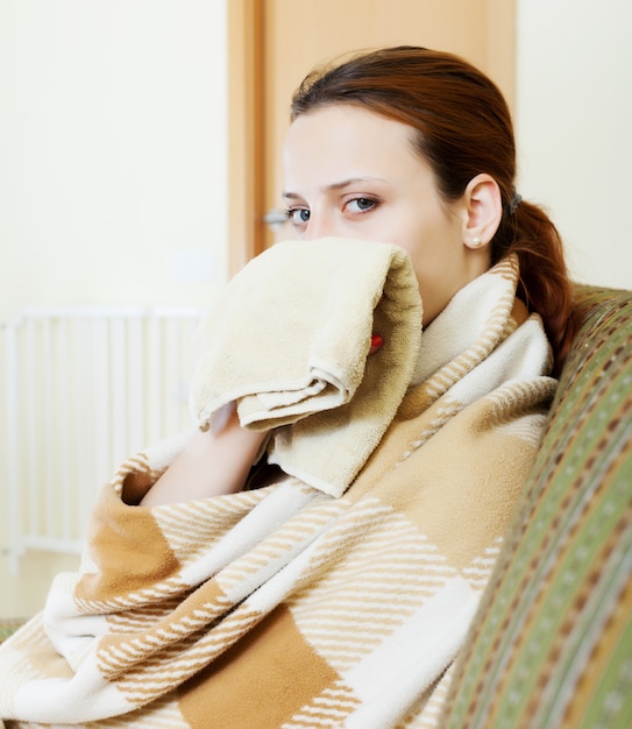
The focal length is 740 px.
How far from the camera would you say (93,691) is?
0.70m

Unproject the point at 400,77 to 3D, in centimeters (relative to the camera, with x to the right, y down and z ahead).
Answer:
(10, -33, 85)

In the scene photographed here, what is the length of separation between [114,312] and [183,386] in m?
0.30

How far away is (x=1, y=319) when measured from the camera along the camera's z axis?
2533 mm

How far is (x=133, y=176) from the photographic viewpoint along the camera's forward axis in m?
2.38

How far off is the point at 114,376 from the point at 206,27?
1.11m

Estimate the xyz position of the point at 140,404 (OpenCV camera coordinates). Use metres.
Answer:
(-0.54, 0.12, 2.27)

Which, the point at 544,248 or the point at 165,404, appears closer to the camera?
the point at 544,248

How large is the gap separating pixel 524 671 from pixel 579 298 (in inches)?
27.7

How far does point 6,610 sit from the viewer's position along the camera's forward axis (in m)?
2.50

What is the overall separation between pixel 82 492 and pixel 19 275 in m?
0.79

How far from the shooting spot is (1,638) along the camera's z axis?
0.97 meters

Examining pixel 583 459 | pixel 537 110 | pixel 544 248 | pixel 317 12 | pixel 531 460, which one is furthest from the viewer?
pixel 317 12

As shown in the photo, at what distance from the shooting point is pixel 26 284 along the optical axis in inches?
98.9

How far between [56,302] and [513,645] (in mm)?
2377

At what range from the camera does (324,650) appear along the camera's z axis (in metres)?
0.65

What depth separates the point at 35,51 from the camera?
249 centimetres

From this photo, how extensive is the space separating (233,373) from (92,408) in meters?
1.78

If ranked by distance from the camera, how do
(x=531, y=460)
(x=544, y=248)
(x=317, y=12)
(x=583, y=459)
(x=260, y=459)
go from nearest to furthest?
(x=583, y=459)
(x=531, y=460)
(x=260, y=459)
(x=544, y=248)
(x=317, y=12)

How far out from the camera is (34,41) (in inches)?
98.0

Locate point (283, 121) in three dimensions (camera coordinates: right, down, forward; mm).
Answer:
(-100, -748, 2281)

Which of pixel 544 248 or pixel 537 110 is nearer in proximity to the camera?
pixel 544 248

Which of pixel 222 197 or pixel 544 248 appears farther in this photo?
pixel 222 197
